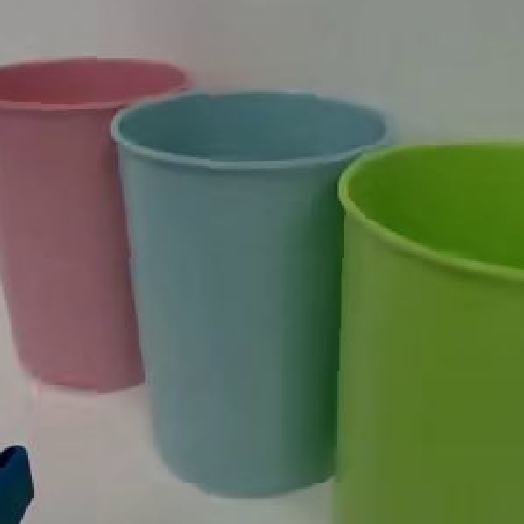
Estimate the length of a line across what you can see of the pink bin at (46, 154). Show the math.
Physical size ≈ 25.3 cm
Edges: (29, 369), (78, 59)
Apparent size = √((78 - 29)² + (369 - 59)²) = 314 px
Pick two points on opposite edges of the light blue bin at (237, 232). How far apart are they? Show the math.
Physical size ≈ 26.5 cm
Edges: (249, 92), (249, 494)
Apparent size = 494 - 92 = 402 px
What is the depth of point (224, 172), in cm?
33.5
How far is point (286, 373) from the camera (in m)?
0.397
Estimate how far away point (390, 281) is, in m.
0.272
